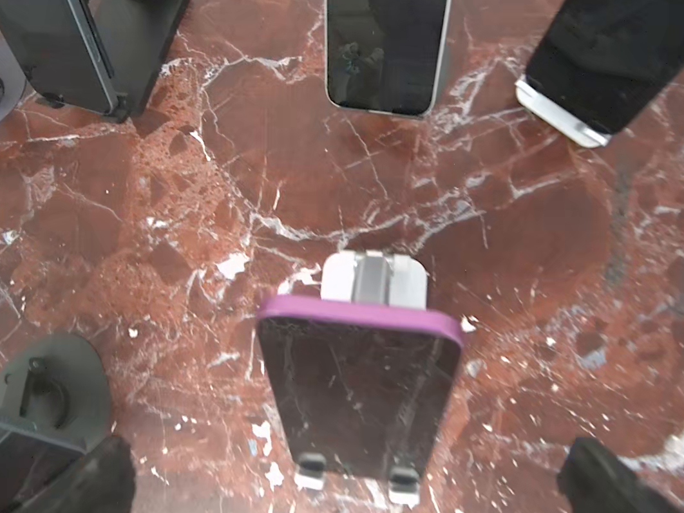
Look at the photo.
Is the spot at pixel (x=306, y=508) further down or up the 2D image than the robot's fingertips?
Down

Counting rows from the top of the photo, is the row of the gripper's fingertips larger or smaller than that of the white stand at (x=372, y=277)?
Larger

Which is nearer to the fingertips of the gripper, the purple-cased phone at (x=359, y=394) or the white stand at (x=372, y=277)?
The purple-cased phone

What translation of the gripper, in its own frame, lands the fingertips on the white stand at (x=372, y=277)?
0.020 m to the right, then 0.058 m down, then 0.146 m forward

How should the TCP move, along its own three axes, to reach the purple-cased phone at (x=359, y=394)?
0.008 m to the right, then 0.050 m down, then 0.060 m forward

